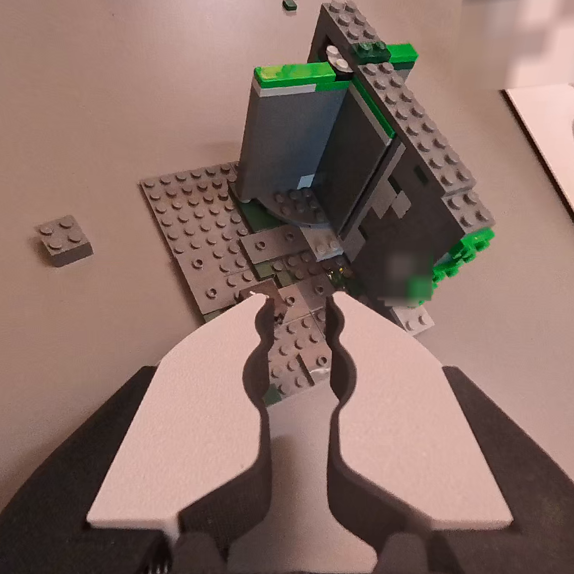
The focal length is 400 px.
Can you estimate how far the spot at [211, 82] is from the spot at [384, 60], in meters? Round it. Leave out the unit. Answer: 0.13
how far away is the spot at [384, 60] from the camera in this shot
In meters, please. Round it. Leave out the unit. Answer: 0.17
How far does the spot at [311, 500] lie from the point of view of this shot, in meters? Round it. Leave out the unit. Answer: 0.16
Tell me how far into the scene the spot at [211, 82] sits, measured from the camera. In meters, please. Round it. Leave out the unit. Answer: 0.26
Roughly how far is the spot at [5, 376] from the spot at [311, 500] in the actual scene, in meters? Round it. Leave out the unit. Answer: 0.13
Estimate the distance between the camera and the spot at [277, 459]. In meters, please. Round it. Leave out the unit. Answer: 0.16
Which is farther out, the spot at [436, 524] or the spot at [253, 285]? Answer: spot at [253, 285]
